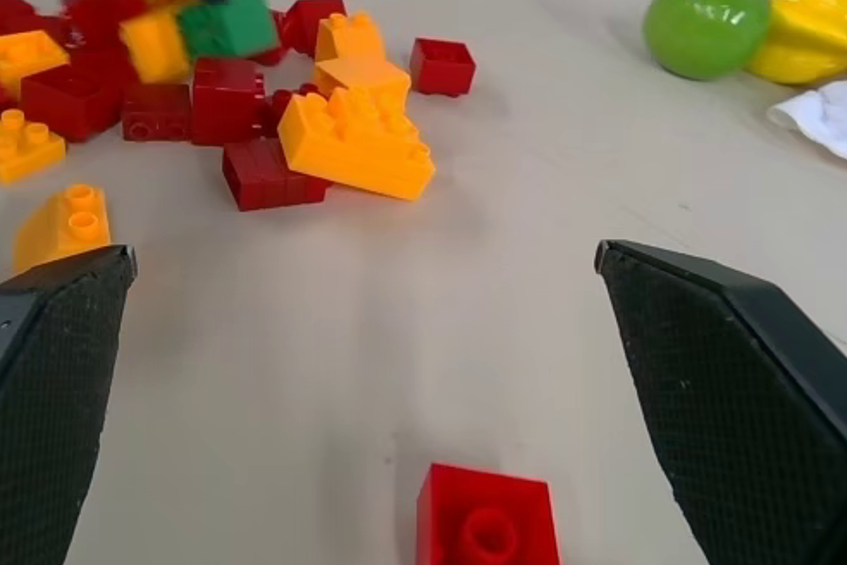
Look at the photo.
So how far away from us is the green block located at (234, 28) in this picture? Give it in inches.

12.3

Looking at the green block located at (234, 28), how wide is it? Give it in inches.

1.0

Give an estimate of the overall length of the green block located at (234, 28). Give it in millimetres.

42

